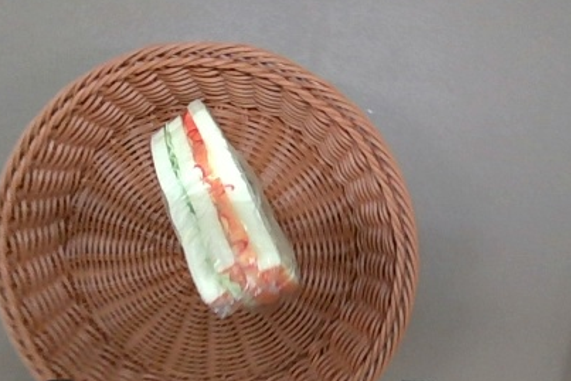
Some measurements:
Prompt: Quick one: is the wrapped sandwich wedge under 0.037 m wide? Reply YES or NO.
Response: NO

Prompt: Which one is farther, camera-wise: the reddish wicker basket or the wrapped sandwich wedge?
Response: The reddish wicker basket

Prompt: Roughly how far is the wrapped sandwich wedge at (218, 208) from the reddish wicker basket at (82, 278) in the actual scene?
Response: Roughly 0.16 m

